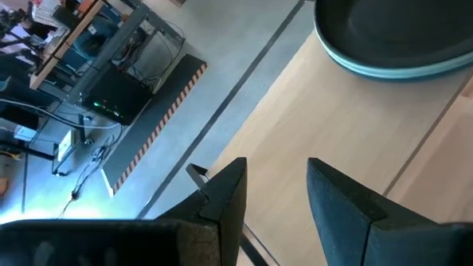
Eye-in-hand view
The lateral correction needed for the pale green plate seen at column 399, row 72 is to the right.
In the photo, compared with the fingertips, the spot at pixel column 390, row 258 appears lower.
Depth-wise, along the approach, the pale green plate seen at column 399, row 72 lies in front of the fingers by 0.132 meters.
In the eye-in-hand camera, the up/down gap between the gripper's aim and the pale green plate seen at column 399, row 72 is 0.022 meters up.
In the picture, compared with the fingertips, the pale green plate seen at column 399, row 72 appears higher.
